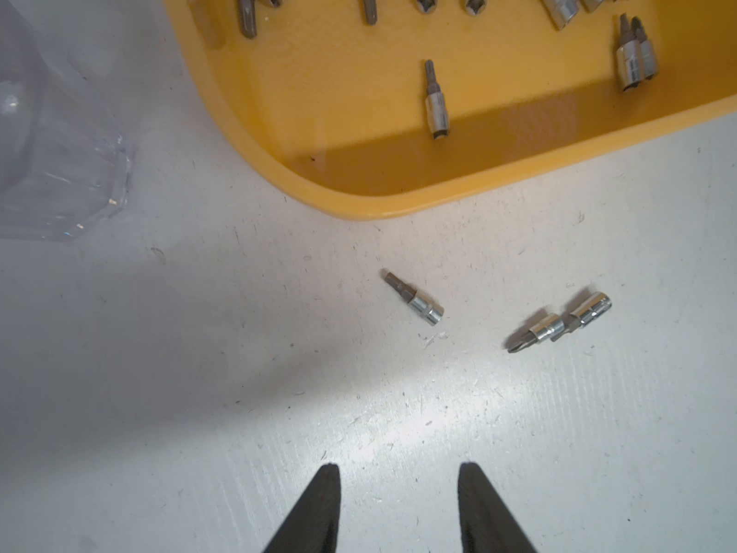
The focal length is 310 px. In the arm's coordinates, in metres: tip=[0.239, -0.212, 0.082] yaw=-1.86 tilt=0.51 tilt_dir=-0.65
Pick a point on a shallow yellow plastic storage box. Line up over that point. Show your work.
Shallow yellow plastic storage box: pixel (313, 95)
Going straight down, the gripper lands at: (346, 390)
Gap right in the image ≈ -0.018 m
Gap up in the image ≈ 0.140 m
Image right, in the arm's axes = (cos(yaw), sin(yaw)) = (cos(-1.86), sin(-1.86)) = (-0.285, -0.958)
Image up, in the arm's axes = (-sin(yaw), cos(yaw)) = (0.958, -0.285)
Move = gap right × image right + gap up × image up = -0.018 × (-0.285, -0.958) + 0.140 × (0.958, -0.285) = (0.139, -0.023) m
New position = tip + move = (0.239, -0.212) + (0.139, -0.023) = (0.378, -0.235) m
Length of the move = √(0.139² + (-0.023)²) = 0.141 m
Already lined up (within 0.02 m)? 0.141 ≥ 0.02, so no
